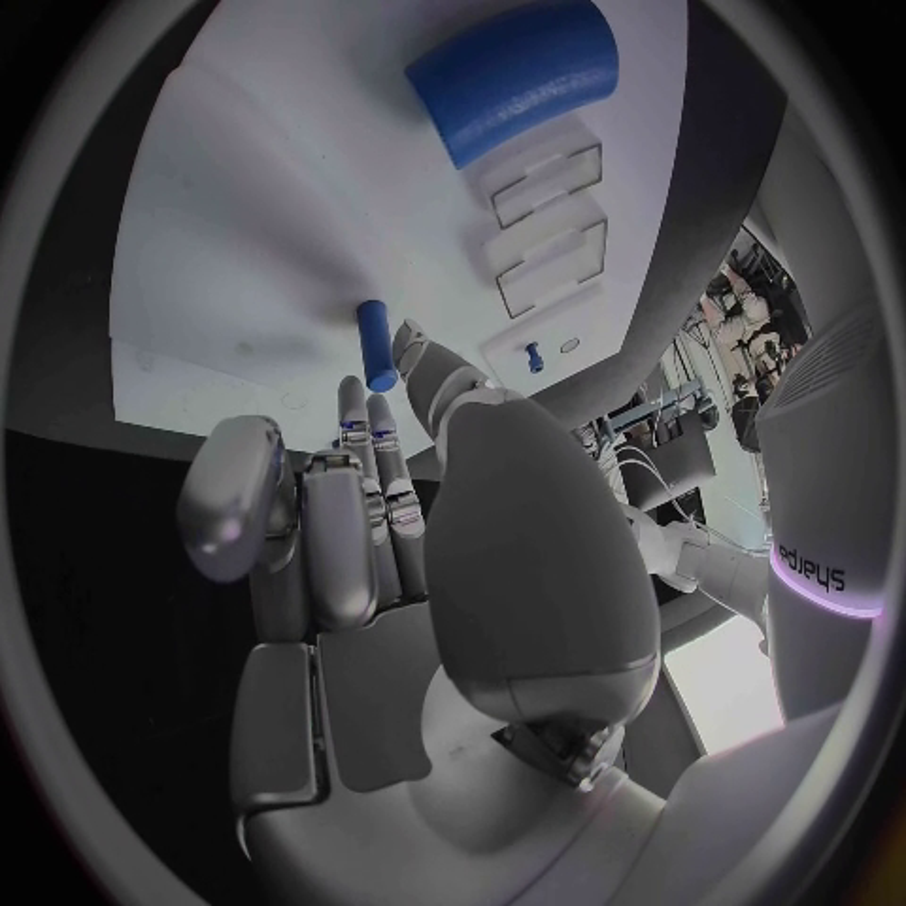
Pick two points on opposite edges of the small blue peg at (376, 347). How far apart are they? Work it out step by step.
Real size: about 4.3 cm
Endpoints: (369, 300), (383, 392)
Size in the image = sqrt((383 - 369)^2 + (392 - 300)^2) = 93 px
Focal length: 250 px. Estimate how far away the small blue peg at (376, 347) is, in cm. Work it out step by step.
Depth = focal length * real size / size in the image = 250 * 4.3 / 93 = 11.6 cm
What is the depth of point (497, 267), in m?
0.117
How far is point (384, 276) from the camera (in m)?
0.122
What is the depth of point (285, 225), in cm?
7.9
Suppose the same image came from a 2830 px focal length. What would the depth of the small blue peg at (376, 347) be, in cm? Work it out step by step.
Depth = focal length * real size / size in the image = 2830 * 4.3 / 93 = 130.8 cm
